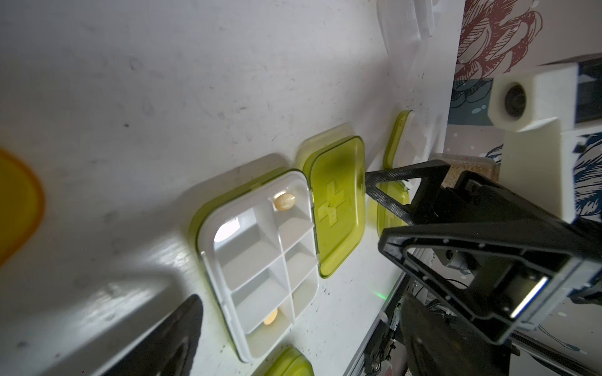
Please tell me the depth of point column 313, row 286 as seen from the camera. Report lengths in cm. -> I'd estimate 15.3 cm.
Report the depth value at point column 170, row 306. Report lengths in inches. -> Estimated at 3.8 in.
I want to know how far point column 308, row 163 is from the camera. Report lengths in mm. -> About 143 mm.
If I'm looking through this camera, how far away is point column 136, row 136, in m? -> The camera is 0.075 m from point column 136, row 136.
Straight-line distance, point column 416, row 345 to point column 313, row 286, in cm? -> Looks like 8.0 cm.
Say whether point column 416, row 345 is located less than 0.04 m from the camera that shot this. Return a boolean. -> False
